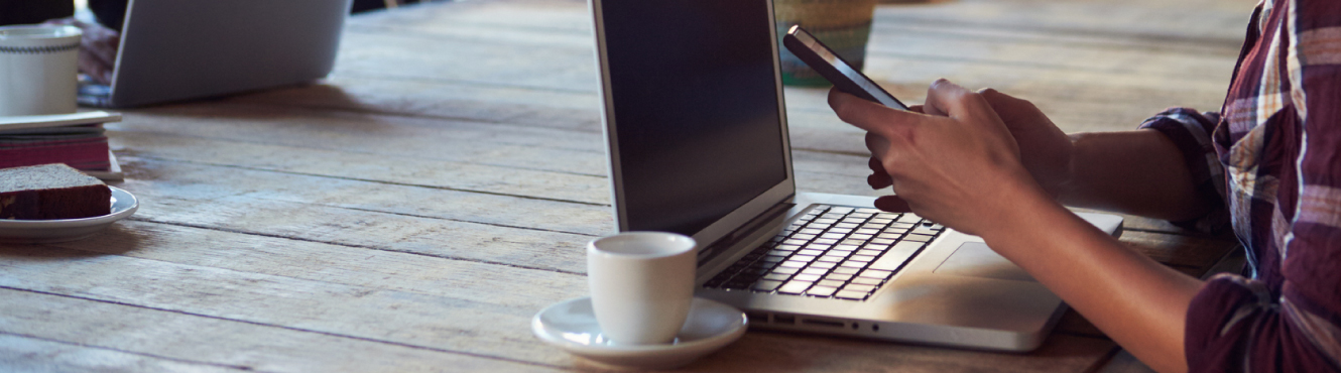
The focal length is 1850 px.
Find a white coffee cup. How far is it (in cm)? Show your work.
Pixel: (641, 284)
Edge pixels: (632, 344), (649, 232)
Apparent size = sqrt((649 - 632)^2 + (344 - 232)^2) = 113 px
Real size ≈ 6.6 cm
Depth = focal length * real size / apparent size = 1850 * 6.6 / 113 = 108.1 cm
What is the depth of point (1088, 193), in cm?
146.4
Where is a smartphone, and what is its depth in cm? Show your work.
Pixel: (836, 69)
Edge pixels: (786, 35), (906, 109)
Apparent size = sqrt((906 - 786)^2 + (109 - 35)^2) = 141 px
Real size ≈ 9.2 cm
Depth = focal length * real size / apparent size = 1850 * 9.2 / 141 = 120.7 cm
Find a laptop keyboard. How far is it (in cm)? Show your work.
Pixel: (830, 254)
Edge pixels: (704, 283), (943, 227)
Apparent size = sqrt((943 - 704)^2 + (283 - 227)^2) = 245 px
Real size ≈ 17.1 cm
Depth = focal length * real size / apparent size = 1850 * 17.1 / 245 = 129.1 cm
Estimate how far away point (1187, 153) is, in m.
1.471
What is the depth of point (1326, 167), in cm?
102.7
